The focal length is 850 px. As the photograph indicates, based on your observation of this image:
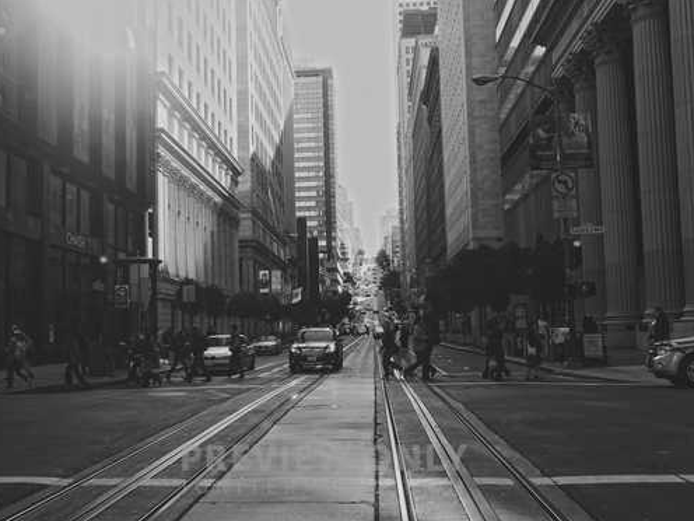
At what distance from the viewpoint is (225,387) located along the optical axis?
2389cm

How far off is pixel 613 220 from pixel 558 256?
149 inches

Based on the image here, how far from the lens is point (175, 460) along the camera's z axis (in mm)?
10184

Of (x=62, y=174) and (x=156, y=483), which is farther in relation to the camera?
(x=62, y=174)

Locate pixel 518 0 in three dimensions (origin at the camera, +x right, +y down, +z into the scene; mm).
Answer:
(12589, -19081, 62724)

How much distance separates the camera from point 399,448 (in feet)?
36.0

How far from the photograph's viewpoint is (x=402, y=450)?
10.9 meters

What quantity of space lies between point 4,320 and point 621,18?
98.9 ft

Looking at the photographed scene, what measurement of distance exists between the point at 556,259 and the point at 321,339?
577 inches

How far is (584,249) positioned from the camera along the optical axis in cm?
4433

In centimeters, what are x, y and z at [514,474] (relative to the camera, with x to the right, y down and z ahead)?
(177, 226, 903)

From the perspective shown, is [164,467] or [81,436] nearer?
[164,467]

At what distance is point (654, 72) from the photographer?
34.4m

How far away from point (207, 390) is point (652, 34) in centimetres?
2334

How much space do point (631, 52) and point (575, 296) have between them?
684 inches

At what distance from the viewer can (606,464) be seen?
31.6 feet

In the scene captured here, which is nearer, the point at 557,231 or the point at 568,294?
the point at 568,294

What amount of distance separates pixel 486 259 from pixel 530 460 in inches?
1833

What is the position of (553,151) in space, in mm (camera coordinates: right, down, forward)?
(6953, -3655, 28792)

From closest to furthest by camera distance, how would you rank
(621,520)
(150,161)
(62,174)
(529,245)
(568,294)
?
(621,520) < (568,294) < (62,174) < (150,161) < (529,245)

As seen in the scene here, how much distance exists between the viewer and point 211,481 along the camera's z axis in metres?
8.72

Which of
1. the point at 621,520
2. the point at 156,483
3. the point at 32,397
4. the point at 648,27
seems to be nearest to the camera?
the point at 621,520

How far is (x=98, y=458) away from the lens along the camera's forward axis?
1032cm
